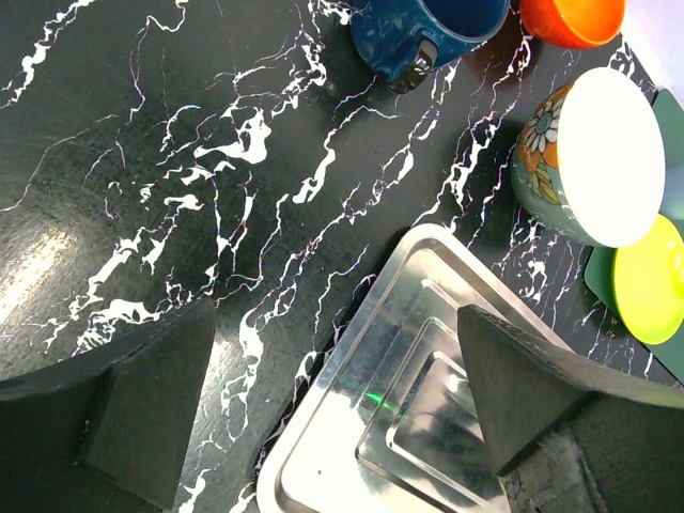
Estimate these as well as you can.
Pixel (332, 204) and pixel (594, 280): which one is nearer to the camera? Answer: pixel (332, 204)
For my depth test, please say which of pixel (184, 219) and pixel (355, 276) is the farther object. Answer: pixel (355, 276)
does pixel (80, 109) exceed 40 centimetres in distance from the camera
True or false? Answer: false
